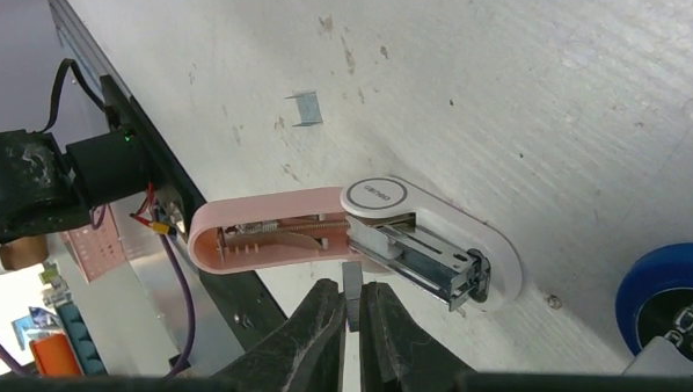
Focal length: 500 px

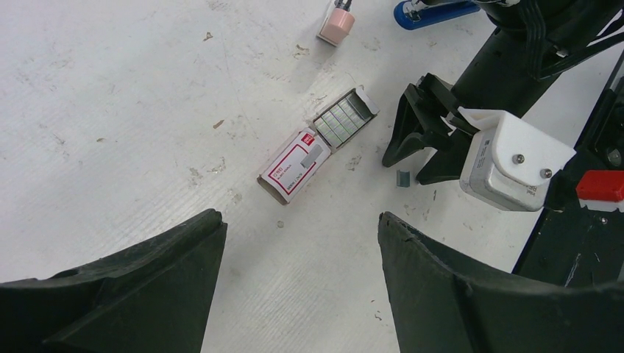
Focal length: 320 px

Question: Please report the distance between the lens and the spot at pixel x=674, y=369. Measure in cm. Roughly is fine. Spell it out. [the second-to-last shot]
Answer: Nine centimetres

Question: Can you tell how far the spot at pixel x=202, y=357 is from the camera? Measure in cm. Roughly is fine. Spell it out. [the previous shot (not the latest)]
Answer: Sixty-eight centimetres

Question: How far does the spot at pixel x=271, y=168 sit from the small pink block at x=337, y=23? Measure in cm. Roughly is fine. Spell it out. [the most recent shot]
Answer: Fourteen centimetres

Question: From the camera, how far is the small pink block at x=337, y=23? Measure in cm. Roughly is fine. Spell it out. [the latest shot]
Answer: Twenty-eight centimetres

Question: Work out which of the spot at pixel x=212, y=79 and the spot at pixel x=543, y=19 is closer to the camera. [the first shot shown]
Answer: The spot at pixel x=543, y=19

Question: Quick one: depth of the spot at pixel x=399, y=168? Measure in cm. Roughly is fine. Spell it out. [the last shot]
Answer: Thirty-five centimetres

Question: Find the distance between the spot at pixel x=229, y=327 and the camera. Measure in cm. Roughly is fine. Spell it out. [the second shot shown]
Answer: Twenty-six centimetres

